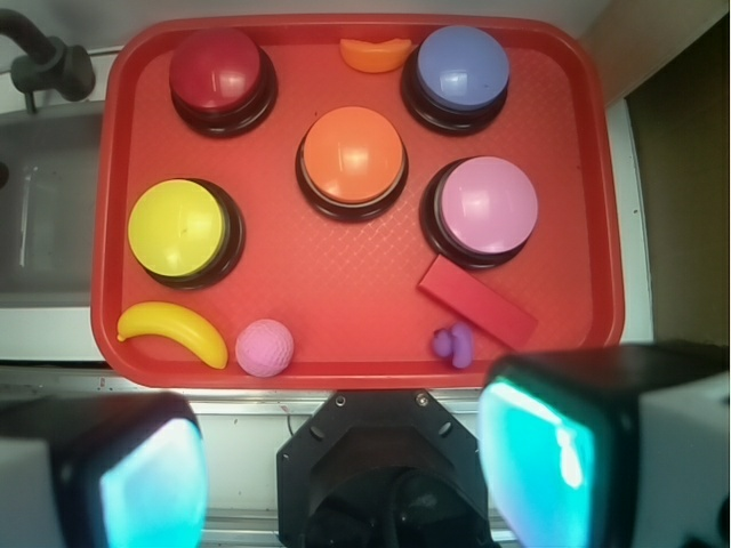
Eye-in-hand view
the spot at pixel (225, 97) observed depth	27.3 centimetres
the spot at pixel (688, 18)/the spot at pixel (641, 39) farther from lens	the spot at pixel (641, 39)
sensor-to-spot at pixel (118, 96) distance	29.7 centimetres
camera depth of the large pale-yellow domed button at (176, 227)	25.9 centimetres
the spot at pixel (451, 86) camera range	27.7 centimetres
